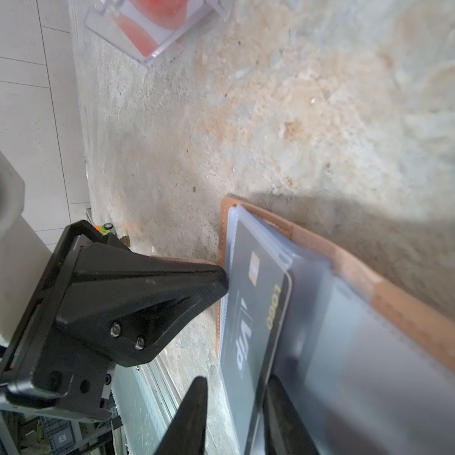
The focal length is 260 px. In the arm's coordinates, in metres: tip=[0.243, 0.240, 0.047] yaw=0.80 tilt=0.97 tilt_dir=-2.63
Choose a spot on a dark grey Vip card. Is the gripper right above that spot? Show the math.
Dark grey Vip card: pixel (259, 280)
Going straight down, the gripper lands at: (265, 370)
Error right in the image ~ -0.011 m
Error up in the image ~ 0.033 m
Image right, in the arm's axes = (cos(yaw), sin(yaw)) = (cos(0.80), sin(0.80)) = (0.697, 0.717)
Image up, in the arm's axes = (-sin(yaw), cos(yaw)) = (-0.717, 0.697)
Move = error right * image right + error up * image up = -0.011 * (0.697, 0.717) + 0.033 * (-0.717, 0.697) = (-0.031, 0.015) m
Target = tip + move = (0.243, 0.240) + (-0.031, 0.015) = (0.212, 0.255) m
Distance to move = sqrt((-0.031)**2 + 0.015**2) = 0.034 m
Lined up (within 0.02 m)? 0.034 >= 0.02, so no
